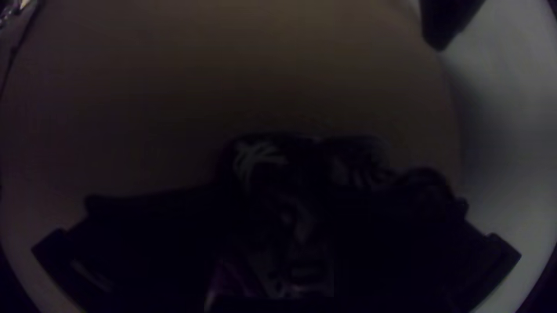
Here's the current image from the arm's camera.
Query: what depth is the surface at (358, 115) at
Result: 6.8 inches
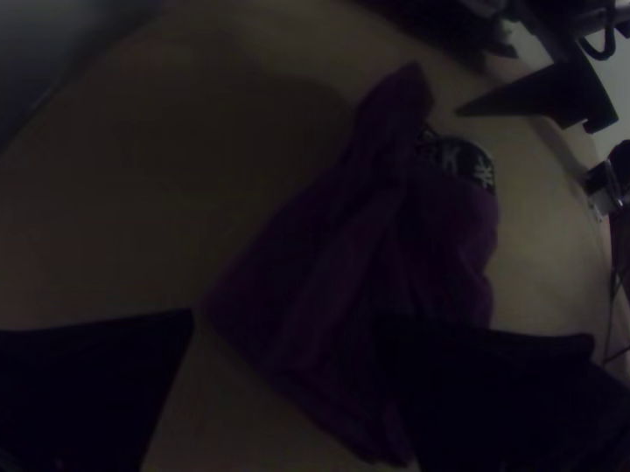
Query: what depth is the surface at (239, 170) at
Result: 8.3 inches
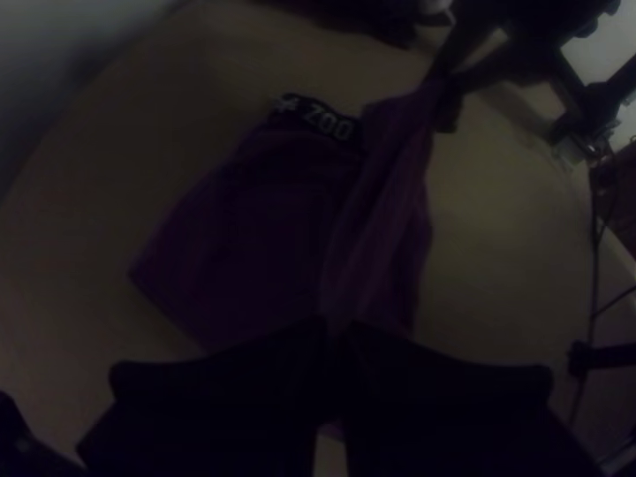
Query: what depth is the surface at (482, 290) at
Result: 10.8 inches
